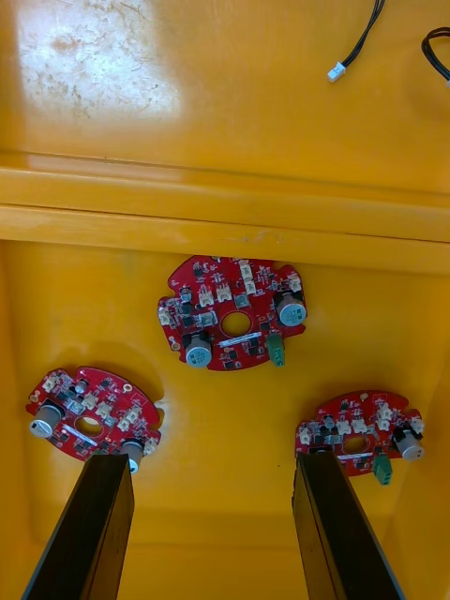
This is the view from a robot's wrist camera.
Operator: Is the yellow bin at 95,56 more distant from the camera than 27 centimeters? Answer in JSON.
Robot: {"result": false}
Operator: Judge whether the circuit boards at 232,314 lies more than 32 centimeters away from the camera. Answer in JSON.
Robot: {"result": false}
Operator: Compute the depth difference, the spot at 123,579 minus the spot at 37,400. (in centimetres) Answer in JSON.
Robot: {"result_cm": 4.2}
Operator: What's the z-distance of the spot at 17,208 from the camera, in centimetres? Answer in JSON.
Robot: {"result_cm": 15.4}
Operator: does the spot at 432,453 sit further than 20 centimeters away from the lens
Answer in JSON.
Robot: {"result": true}
